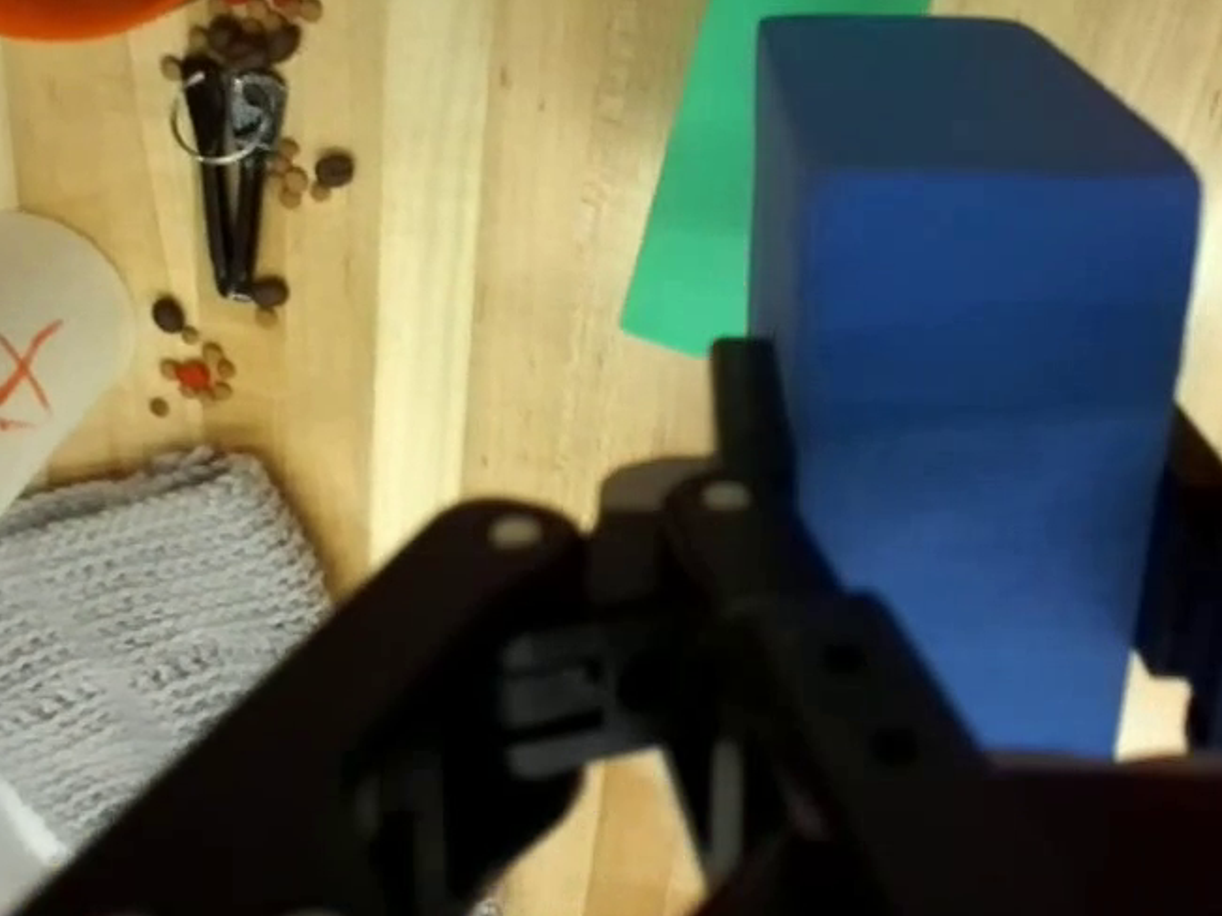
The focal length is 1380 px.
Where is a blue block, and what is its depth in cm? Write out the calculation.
Position in the image: (971, 203)
Edges: (783, 375), (1175, 393)
Span in pixels = sqrt((1175 - 783)^2 + (393 - 375)^2) = 392 px
Physical span: about 3.7 cm
Distance from the camera = focal length * physical span / span in pixels = 1380 * 3.7 / 392 = 13.0 cm
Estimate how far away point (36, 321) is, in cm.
34.8
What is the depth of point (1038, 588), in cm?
13.9
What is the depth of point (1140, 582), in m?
0.139
